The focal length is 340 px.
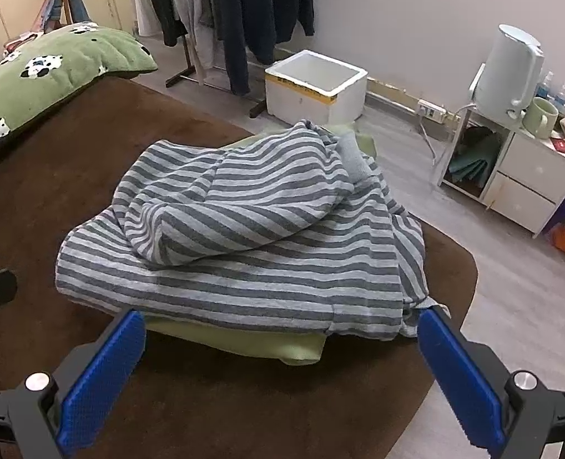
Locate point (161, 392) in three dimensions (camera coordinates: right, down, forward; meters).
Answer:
(-0.145, 0.198, 0.361)

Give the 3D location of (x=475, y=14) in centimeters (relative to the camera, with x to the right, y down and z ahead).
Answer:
(65.5, -71.3, 84.3)

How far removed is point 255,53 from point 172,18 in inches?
14.78

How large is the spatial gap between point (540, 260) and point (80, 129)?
140.6 cm

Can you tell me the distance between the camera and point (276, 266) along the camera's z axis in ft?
1.135

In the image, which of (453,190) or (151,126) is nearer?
(151,126)

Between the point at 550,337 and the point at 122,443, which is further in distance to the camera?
the point at 550,337

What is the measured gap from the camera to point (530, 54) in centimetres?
59.5

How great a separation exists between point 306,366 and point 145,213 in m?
0.248

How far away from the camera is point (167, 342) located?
1.308ft

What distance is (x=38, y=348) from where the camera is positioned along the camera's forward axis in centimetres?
39.2

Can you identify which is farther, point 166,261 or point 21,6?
point 21,6

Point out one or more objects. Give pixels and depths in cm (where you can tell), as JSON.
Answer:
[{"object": "folded pale-green garment", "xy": [260, 338], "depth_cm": 33.5}, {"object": "kettle", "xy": [511, 75], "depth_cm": 68.0}, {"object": "brown bed cover", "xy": [226, 424], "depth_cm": 33.7}, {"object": "grey-striped hooded garment", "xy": [248, 241], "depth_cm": 32.6}, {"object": "white foam box", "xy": [314, 86]}]

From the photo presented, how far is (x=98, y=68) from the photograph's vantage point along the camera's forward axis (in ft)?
2.510

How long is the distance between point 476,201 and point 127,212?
1.107 meters

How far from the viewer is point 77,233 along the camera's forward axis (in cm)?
38.4

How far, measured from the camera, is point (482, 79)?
0.781 meters

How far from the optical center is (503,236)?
38.48 inches
